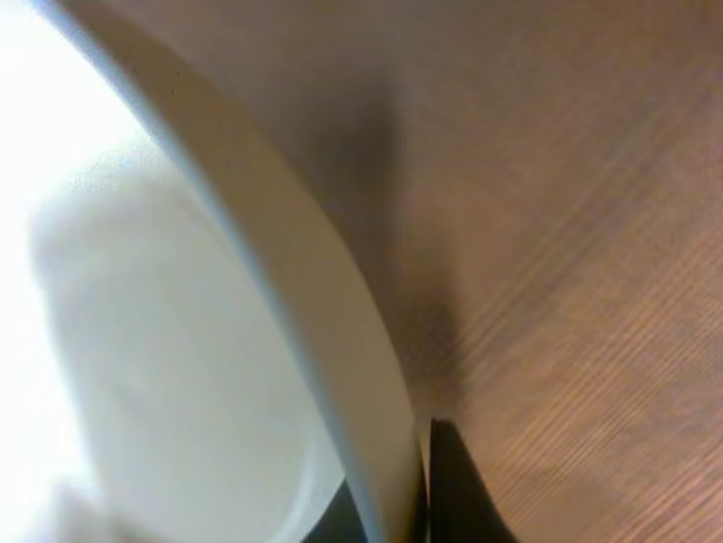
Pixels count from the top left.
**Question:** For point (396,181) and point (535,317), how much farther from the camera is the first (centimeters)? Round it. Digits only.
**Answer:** 4

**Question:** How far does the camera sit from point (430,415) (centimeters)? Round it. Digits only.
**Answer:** 21

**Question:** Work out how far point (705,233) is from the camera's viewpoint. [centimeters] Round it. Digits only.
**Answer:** 15

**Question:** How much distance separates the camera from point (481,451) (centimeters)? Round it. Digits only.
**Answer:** 20

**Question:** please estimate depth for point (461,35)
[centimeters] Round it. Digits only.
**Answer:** 20

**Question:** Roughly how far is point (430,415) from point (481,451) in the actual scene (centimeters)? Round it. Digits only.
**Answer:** 3

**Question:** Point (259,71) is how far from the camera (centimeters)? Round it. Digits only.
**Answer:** 27

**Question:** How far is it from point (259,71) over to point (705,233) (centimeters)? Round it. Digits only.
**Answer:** 23

